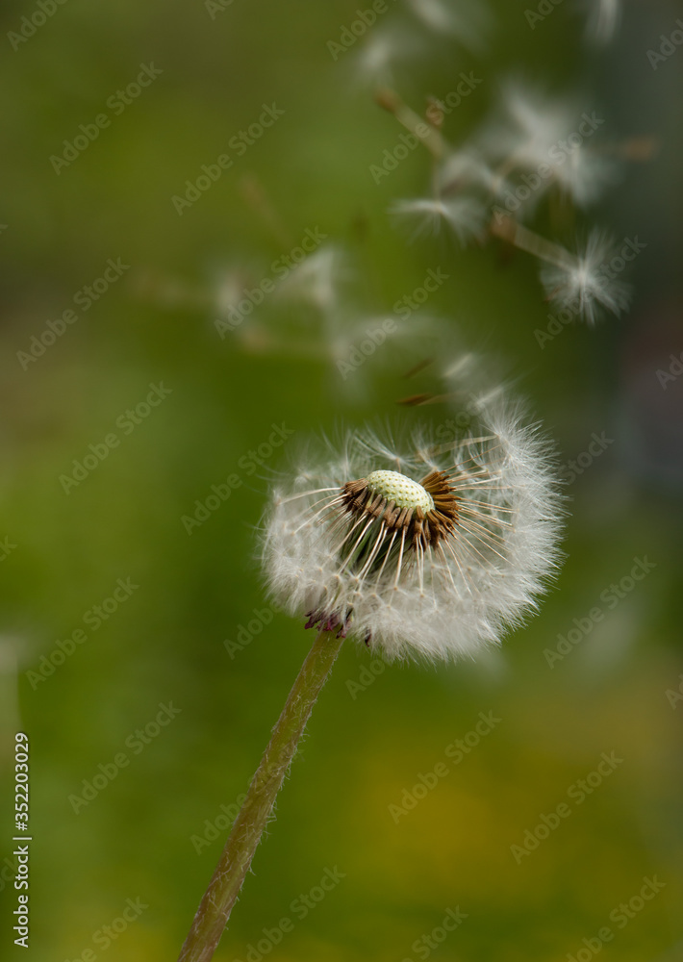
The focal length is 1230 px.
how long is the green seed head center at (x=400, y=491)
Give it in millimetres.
10 millimetres
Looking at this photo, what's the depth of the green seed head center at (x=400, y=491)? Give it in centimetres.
17.1 centimetres
